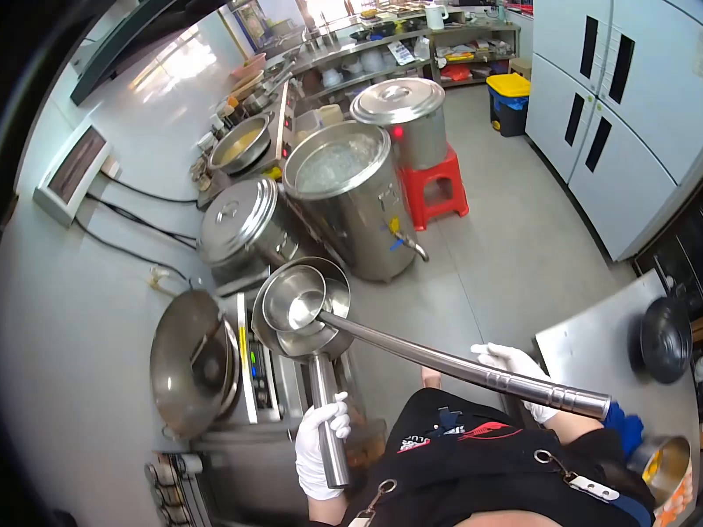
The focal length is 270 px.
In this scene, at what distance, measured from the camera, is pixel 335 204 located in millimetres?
1097

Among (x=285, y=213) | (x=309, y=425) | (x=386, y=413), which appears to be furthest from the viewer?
(x=386, y=413)

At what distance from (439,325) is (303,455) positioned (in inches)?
46.49

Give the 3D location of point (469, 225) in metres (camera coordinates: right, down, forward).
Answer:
(0.716, -0.242, 1.541)

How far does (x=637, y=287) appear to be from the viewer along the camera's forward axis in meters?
0.44

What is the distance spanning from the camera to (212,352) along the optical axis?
0.78m

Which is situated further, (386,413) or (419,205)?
(419,205)

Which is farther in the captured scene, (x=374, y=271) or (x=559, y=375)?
(x=374, y=271)

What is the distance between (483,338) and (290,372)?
0.97 metres

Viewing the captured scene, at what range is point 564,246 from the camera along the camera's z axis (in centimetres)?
123.0

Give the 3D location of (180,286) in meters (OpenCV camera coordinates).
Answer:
(-0.664, 0.077, 0.884)

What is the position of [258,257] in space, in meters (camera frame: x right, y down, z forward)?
(-0.374, -0.026, 1.037)

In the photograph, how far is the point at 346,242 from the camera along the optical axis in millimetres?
1273

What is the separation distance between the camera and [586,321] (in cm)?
47.8

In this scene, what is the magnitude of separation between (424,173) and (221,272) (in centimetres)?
109.6

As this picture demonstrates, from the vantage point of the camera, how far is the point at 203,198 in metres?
1.28

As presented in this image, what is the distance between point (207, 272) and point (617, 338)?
1.41m

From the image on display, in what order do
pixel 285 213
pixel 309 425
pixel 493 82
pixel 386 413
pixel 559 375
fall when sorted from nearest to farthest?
1. pixel 309 425
2. pixel 559 375
3. pixel 285 213
4. pixel 386 413
5. pixel 493 82

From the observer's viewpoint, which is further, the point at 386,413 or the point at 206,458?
the point at 386,413

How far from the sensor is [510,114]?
4.933ft

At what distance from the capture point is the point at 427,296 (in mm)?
1446

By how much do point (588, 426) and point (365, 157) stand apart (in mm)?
1091

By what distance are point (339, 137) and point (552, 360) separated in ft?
3.73
